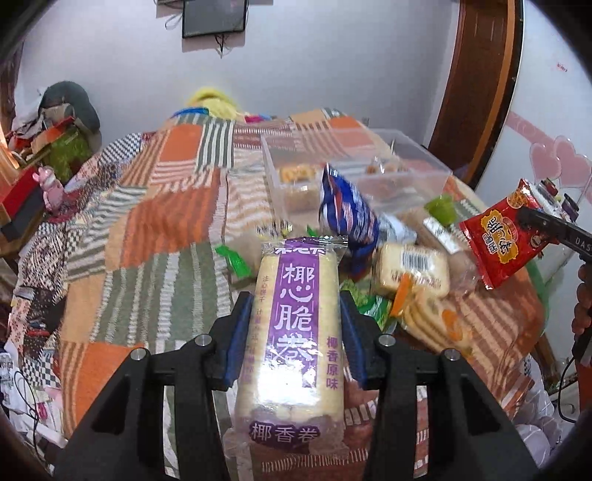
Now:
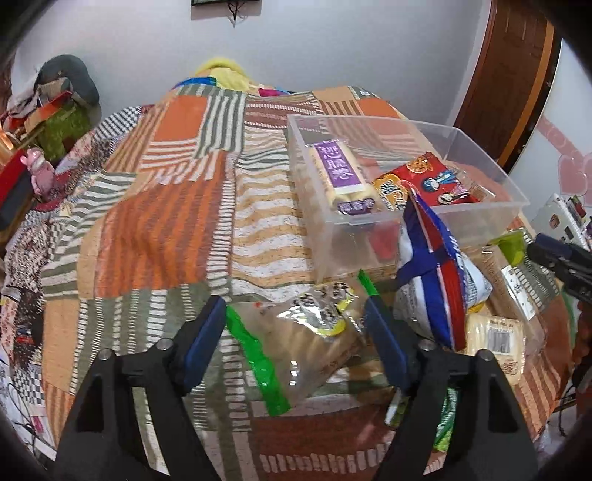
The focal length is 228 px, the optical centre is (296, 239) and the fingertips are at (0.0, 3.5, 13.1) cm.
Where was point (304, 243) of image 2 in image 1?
[272, 216]
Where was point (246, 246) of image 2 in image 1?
[235, 221]
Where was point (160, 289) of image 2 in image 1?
[174, 252]
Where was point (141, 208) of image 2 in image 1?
[158, 205]
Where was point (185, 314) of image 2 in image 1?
[192, 265]
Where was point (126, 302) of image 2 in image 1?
[148, 265]
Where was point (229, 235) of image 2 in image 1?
[223, 216]
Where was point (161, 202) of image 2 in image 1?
[173, 202]
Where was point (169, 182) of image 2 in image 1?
[177, 190]
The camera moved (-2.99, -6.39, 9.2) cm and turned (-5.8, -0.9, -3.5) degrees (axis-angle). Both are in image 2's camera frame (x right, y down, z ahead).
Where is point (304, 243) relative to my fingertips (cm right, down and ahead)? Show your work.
Match in image 1: (272, 216)
Lens distortion: small
Corrected for the turn = (272, 216) rotated by (5.8, 0.9, 3.5) degrees = (277, 191)
Parallax in y = 191 − 243 = -52 px
Pixels from centre = 191 − 239 = -48 px
Depth = (focal length × move down − pixels from centre × move ahead) / parallax = (228 × (-6.39) − (-48) × 9.2) / (-52) = (-1456.92 − (-441.6)) / (-52) = -1015.32 / (-52) = 19.5 cm
Right of the camera = (x − centre x) × depth / focal length = (304 − 296) × 19.5 / 228 = 0.7 cm
Down from the camera = (y − centre y) × depth / focal length = (243 − 239) × 19.5 / 228 = 0.3 cm
Offset = (right, down, depth) − fingertips = (0.7, 0.3, 19.5) − (0.0, 3.5, 13.1) = (0.7, -3.2, 6.4) cm
Between the fingers? no
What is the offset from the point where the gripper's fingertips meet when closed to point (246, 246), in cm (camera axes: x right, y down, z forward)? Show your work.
Match in image 1: (235, 221)
Lens distortion: small
Corrected for the turn = (235, 221) rotated by (5.8, 0.9, 3.5) degrees = (240, 194)
Parallax in y = 194 − 246 = -52 px
Pixels from centre = 194 − 239 = -45 px
Depth = (focal length × move down − pixels from centre × move ahead) / parallax = (228 × (-6.39) − (-45) × 9.2) / (-52) = (-1456.92 − (-414)) / (-52) = -1042.92 / (-52) = 20.1 cm
Right of the camera = (x − centre x) × depth / focal length = (246 − 296) × 20.1 / 228 = -4.4 cm
Down from the camera = (y − centre y) × depth / focal length = (246 − 239) × 20.1 / 228 = 0.6 cm
Offset = (right, down, depth) − fingertips = (-4.4, 0.6, 20.1) − (0.0, 3.5, 13.1) = (-4.4, -2.9, 7.0) cm
Between the fingers? no
